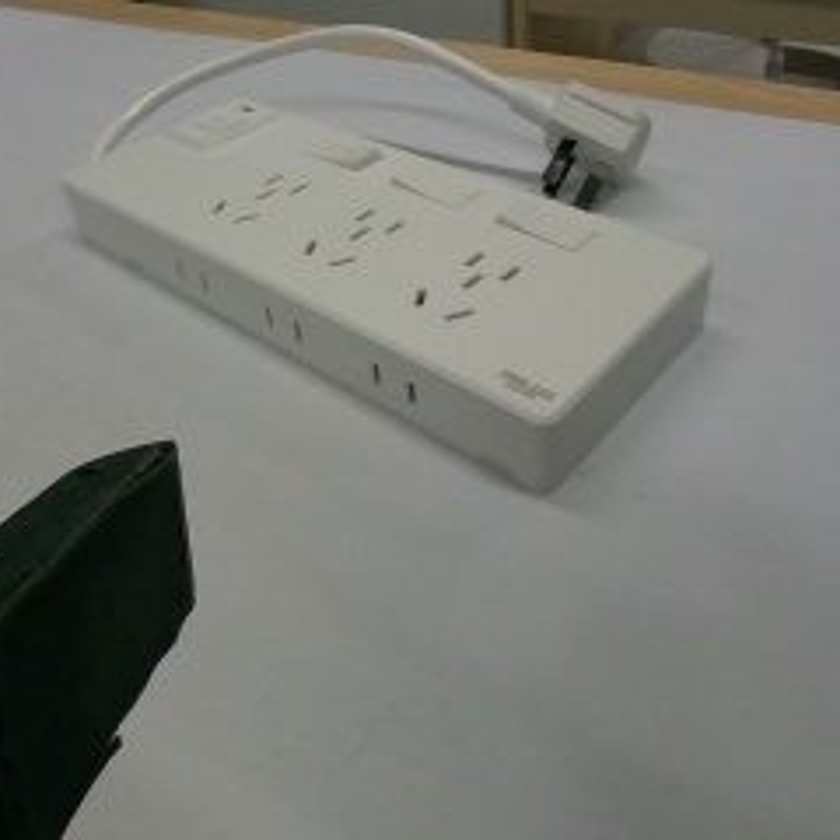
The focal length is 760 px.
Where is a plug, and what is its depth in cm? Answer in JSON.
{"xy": [596, 131], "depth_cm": 26.8}
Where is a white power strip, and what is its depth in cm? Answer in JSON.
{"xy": [488, 306], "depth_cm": 20.3}
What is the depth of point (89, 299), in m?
0.258
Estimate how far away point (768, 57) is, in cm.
170.8
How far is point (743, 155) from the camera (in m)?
0.314
